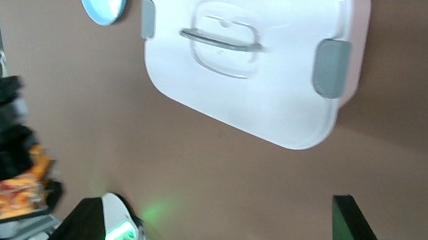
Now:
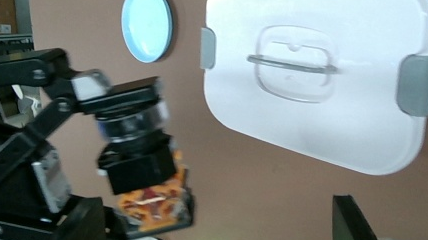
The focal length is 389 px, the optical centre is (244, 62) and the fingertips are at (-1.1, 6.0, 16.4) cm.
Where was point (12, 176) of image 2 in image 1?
out of view
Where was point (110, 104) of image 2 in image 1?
out of view
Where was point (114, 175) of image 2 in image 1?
out of view
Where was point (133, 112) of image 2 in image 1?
out of view
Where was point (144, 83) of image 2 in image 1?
out of view
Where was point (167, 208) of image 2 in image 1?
[23, 198]
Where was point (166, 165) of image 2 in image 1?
[19, 161]
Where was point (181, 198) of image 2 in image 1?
[36, 190]
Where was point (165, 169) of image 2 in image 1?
[18, 164]
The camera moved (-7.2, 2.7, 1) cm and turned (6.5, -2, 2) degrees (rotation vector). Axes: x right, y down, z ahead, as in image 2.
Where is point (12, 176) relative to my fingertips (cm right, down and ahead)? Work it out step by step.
In image 1: out of view, so can't triangulate
Depth by eye ≈ 18.8 cm
Right of the camera ≈ -11.4 cm
Down from the camera ≈ 5.6 cm
Offset = (right, down, depth) - fingertips = (-11.4, 5.6, 18.8) - (-1.1, 6.0, 16.4) = (-10.3, -0.4, 2.4) cm
Between the fingers? no
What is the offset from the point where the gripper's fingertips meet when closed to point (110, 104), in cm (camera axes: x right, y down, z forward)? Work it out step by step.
In image 1: out of view, so can't triangulate
Depth by eye ≈ 18.4 cm
Right of the camera = (x - centre x) · depth / focal length = (110 - 244) · 18.4 / 389 = -6.3 cm
Down from the camera = (y - centre y) · depth / focal length = (104 - 62) · 18.4 / 389 = 2.0 cm
Offset = (right, down, depth) - fingertips = (-6.3, 2.0, 18.4) - (-1.1, 6.0, 16.4) = (-5.2, -4.0, 2.0) cm
Between the fingers? no
